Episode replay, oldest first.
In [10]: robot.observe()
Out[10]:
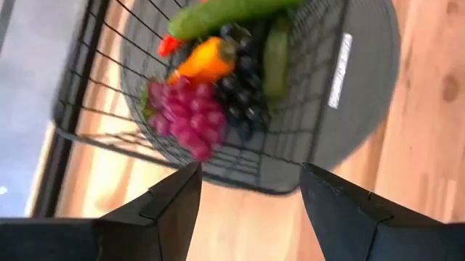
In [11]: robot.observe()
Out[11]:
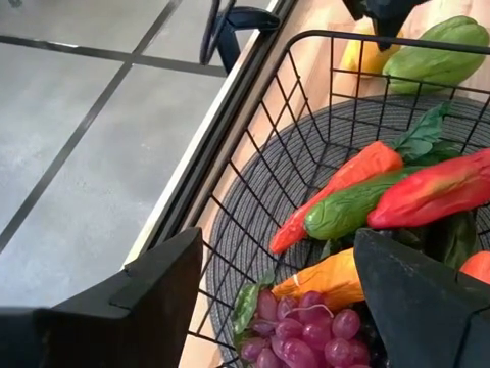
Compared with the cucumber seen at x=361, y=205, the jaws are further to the left in the image.
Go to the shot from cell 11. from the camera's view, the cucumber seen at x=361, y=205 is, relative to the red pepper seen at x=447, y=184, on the left.
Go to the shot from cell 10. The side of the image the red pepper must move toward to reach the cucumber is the right.
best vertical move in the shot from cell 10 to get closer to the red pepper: up
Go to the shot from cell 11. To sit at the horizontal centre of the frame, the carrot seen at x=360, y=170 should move left.
